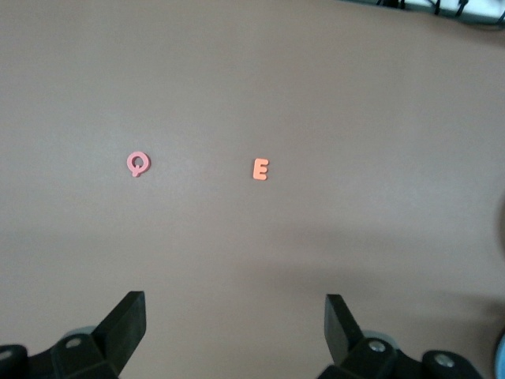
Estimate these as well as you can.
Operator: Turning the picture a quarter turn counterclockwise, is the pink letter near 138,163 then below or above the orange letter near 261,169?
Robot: Below.
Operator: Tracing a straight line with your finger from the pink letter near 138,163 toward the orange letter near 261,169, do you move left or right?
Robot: Right.
